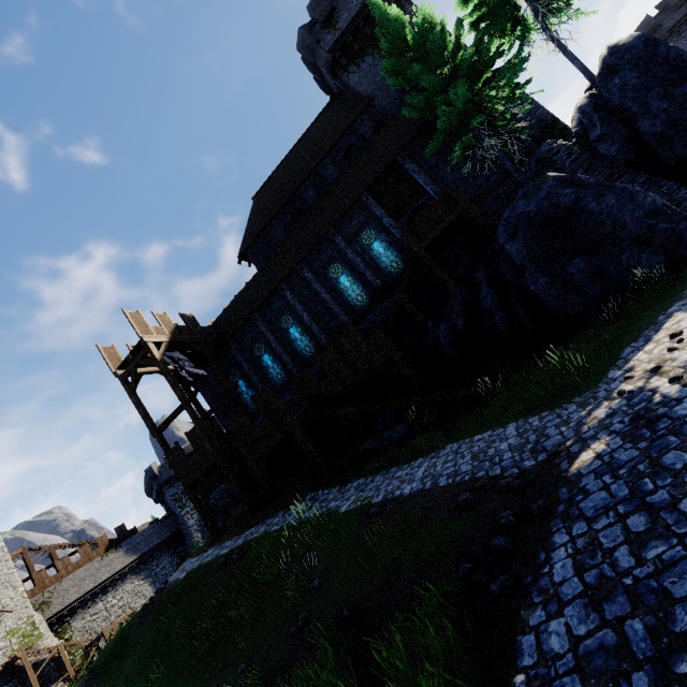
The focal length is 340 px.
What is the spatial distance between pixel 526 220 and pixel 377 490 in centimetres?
1224

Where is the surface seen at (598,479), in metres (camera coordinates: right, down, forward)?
(3.77, 2.01, 5.09)

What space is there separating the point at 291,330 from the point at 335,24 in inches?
880

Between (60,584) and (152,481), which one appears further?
(152,481)

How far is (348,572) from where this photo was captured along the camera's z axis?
7445mm

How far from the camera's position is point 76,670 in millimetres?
30953

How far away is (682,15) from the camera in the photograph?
35.6 metres

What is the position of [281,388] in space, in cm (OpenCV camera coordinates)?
(-433, 312, 2408)

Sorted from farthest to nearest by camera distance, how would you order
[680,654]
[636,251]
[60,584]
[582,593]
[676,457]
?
[60,584] > [636,251] > [676,457] > [582,593] > [680,654]

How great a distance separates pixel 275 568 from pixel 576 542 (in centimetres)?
827

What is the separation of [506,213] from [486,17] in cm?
970

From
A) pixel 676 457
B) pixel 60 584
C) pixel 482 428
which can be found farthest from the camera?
pixel 60 584

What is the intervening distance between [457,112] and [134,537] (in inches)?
2147

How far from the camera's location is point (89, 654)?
3253 cm

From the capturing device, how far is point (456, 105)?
15.6m

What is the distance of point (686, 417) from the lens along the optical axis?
16.1ft

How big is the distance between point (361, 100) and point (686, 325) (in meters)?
25.3

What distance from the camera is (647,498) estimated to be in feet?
13.4

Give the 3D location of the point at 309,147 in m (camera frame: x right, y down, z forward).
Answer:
(-2.75, -15.92, 27.91)

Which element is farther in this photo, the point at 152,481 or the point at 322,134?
the point at 152,481

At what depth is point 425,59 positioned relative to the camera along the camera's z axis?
54.3 ft

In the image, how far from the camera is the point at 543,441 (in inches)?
297

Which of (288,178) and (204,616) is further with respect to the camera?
(288,178)
